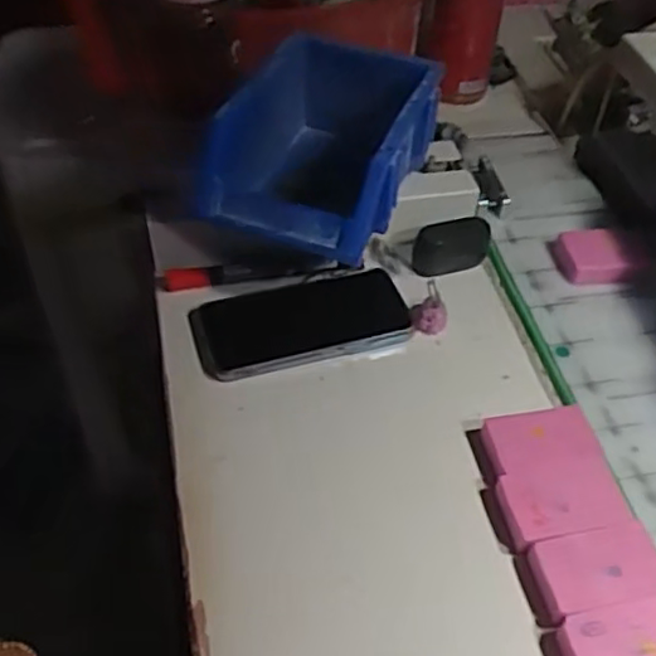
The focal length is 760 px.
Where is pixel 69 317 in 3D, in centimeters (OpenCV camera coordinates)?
(-31.7, -1.1, 95.4)

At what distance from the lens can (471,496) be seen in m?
0.457

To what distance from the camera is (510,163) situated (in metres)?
0.714

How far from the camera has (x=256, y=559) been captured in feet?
1.418

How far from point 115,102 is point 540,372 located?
1.730 feet

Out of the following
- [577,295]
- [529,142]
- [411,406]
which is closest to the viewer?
[411,406]

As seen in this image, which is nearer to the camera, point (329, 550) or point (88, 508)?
point (329, 550)

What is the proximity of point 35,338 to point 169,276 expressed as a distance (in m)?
0.984

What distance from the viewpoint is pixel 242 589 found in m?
0.416

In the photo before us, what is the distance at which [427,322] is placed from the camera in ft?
1.777

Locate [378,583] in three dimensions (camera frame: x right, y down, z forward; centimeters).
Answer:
(2.9, 14.6, 42.4)

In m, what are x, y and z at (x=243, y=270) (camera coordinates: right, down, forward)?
(-0.063, -0.043, 0.581)

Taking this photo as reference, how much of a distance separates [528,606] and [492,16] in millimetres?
576

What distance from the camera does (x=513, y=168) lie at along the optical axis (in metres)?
0.706

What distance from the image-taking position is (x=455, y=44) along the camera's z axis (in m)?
0.801

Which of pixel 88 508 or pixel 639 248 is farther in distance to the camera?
pixel 88 508

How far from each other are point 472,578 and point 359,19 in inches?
21.72

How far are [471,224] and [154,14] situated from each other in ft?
1.001

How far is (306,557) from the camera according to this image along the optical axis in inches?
17.15

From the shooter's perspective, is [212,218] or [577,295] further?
[577,295]

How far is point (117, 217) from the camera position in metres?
0.797

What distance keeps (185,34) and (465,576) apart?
0.466 metres

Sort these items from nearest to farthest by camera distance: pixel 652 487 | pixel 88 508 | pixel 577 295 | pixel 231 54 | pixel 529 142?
1. pixel 652 487
2. pixel 577 295
3. pixel 231 54
4. pixel 529 142
5. pixel 88 508
